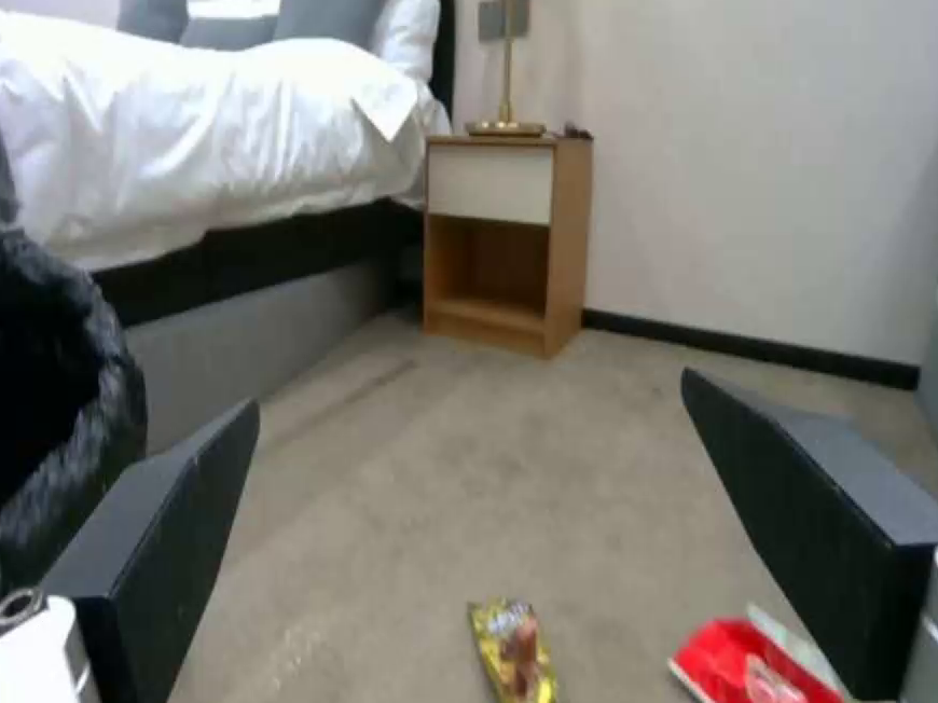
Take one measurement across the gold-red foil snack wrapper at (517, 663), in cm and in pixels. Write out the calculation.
Physical size: about 6.7 cm
Edges: (488, 672), (548, 654)
Size in the image = sqrt((548 - 488)^2 + (672 - 654)^2) = 63 px
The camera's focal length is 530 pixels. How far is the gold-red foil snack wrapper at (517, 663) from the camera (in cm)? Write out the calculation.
Distance = focal length * physical size / size in the image = 530 * 6.7 / 63 = 56.4 cm
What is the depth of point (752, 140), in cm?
137.4
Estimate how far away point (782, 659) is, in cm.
52.4
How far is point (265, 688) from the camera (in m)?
0.562
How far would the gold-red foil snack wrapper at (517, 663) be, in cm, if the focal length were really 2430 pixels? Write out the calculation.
Distance = focal length * physical size / size in the image = 2430 * 6.7 / 63 = 258.4 cm
